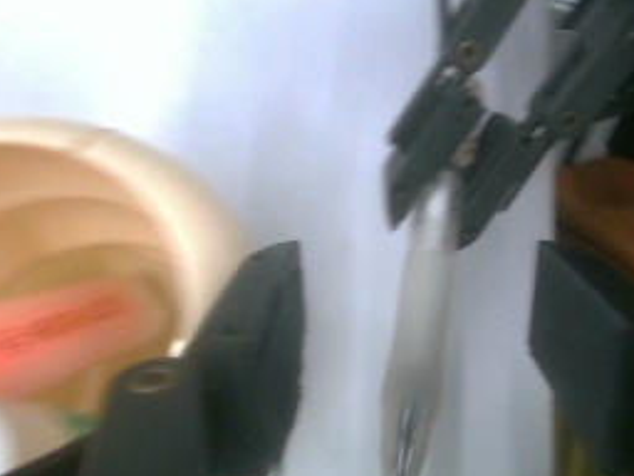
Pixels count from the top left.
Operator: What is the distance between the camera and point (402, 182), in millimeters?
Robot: 141
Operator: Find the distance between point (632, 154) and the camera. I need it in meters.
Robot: 0.400
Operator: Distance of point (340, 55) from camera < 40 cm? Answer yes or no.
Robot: Yes.
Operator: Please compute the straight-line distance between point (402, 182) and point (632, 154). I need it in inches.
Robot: 13.6
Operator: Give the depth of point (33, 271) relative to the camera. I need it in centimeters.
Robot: 16.6
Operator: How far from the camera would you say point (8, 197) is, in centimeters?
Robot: 13.6
